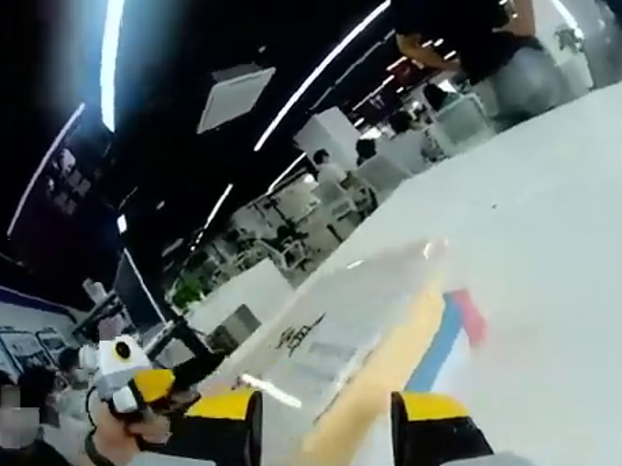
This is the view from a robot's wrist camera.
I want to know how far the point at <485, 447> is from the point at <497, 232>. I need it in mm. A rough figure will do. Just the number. 352
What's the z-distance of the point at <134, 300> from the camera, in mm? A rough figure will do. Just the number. 761
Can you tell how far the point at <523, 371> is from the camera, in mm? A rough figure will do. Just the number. 145
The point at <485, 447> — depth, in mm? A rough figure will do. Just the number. 53
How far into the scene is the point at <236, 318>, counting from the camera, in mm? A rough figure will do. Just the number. 1967
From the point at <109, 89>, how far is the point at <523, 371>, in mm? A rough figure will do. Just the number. 2457
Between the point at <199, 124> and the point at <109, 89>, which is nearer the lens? point at <109, 89>
